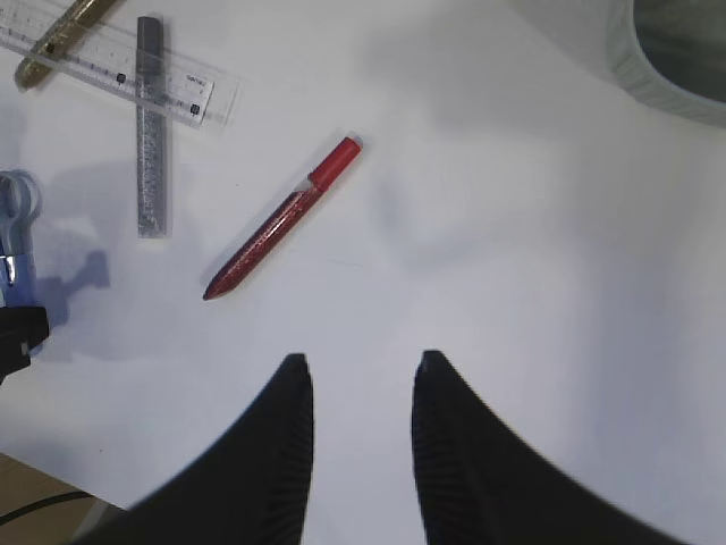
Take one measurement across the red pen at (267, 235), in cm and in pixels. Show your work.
Physical size: about 13.1 cm
Opposite edges: (207, 299), (357, 142)
Apparent size = sqrt((357 - 207)^2 + (299 - 142)^2) = 217 px
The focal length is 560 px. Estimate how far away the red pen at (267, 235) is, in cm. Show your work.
Distance from the camera = focal length * physical size / apparent size = 560 * 13.1 / 217 = 33.8 cm
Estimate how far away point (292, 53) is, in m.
0.324
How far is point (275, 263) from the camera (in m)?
0.339
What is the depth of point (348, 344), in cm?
33.5
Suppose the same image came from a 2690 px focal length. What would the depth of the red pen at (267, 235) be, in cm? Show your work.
Distance from the camera = focal length * physical size / apparent size = 2690 * 13.1 / 217 = 162.4 cm
